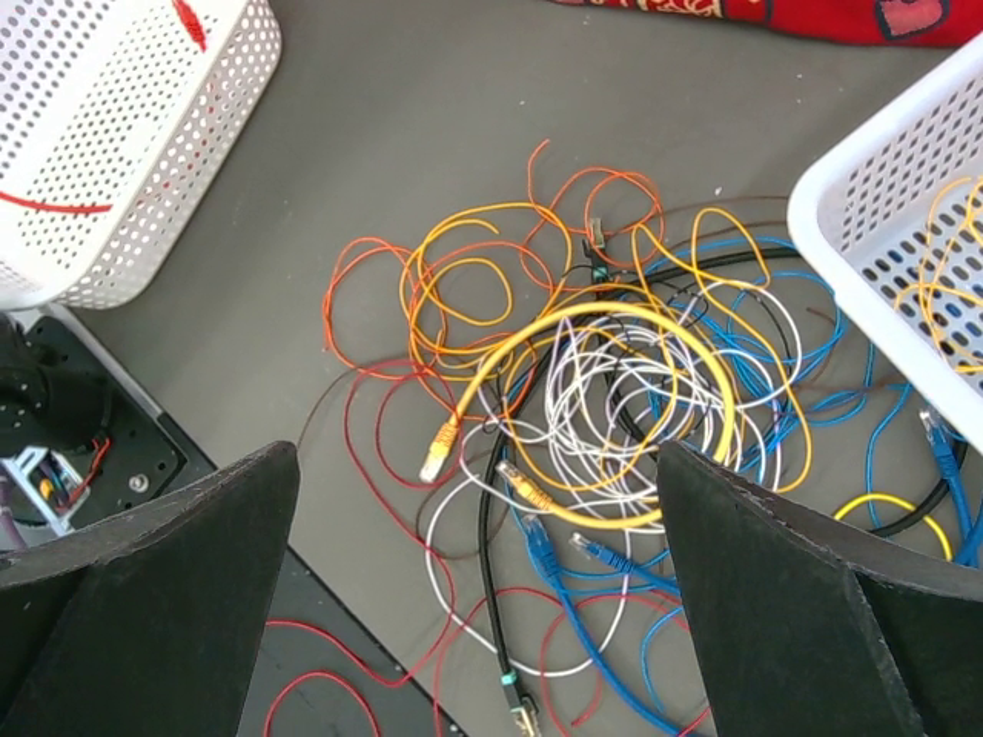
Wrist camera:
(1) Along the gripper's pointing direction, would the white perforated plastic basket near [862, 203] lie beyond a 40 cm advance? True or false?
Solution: false
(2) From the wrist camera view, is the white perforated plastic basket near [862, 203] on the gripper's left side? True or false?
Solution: false
